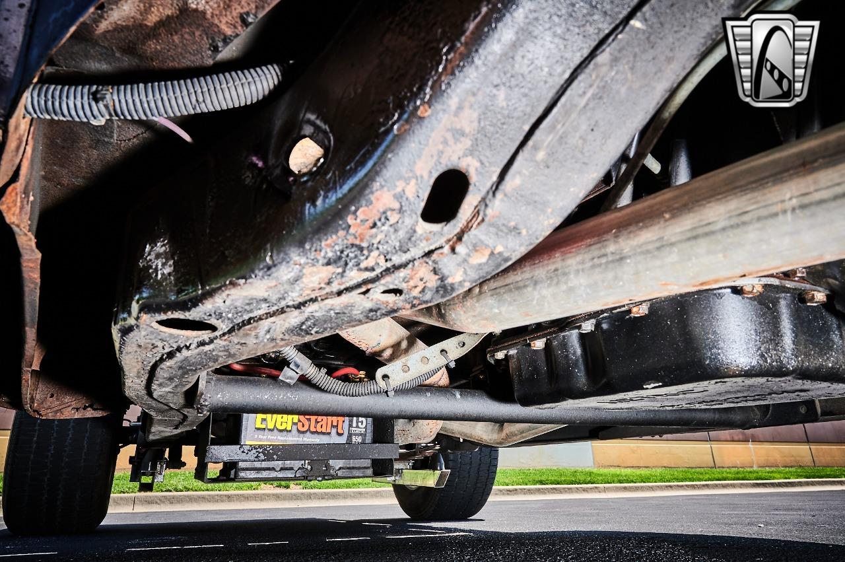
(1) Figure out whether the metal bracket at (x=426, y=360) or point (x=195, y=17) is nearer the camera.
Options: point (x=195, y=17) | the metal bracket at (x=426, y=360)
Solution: point (x=195, y=17)
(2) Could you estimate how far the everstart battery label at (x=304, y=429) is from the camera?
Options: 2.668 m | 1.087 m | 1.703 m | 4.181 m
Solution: 1.087 m
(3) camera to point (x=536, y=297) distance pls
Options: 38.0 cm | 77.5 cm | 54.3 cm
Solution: 54.3 cm
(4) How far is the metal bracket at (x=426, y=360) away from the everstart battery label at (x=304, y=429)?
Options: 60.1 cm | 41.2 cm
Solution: 41.2 cm
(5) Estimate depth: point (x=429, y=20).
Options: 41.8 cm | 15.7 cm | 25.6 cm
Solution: 41.8 cm
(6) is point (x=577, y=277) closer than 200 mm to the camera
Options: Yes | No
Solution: No
